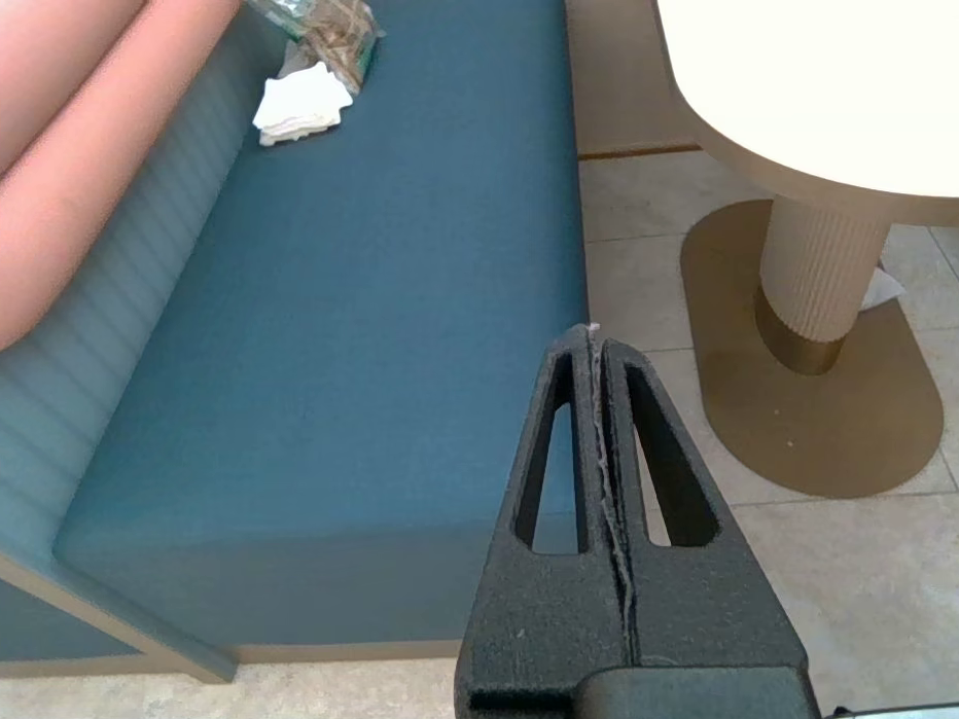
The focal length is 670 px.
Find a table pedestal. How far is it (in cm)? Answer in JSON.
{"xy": [822, 404], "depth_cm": 115.4}
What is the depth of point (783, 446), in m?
1.11
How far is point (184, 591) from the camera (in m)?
0.66
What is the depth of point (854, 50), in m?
0.44
